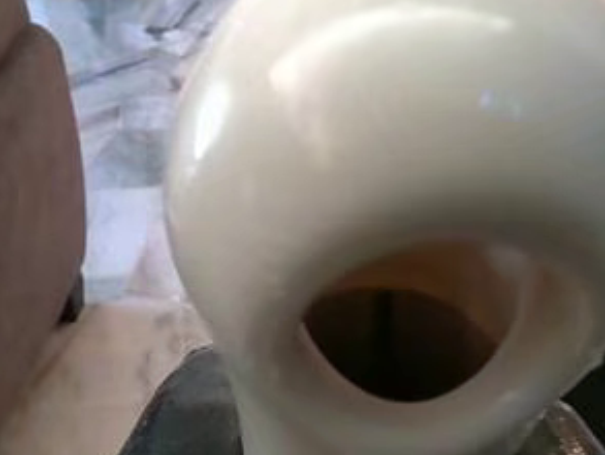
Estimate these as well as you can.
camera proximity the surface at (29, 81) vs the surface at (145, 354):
the surface at (29, 81)
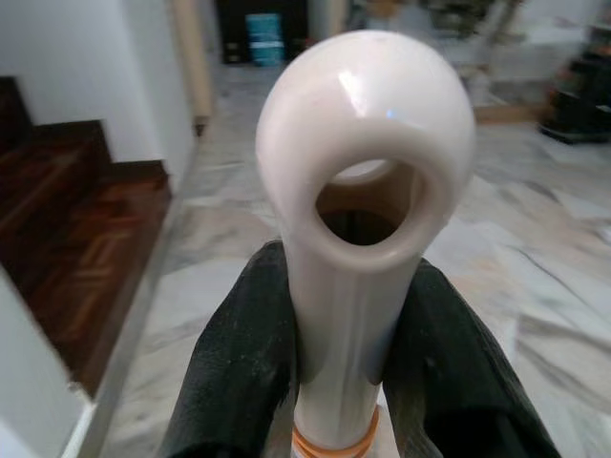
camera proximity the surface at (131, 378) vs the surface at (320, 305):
the surface at (320, 305)
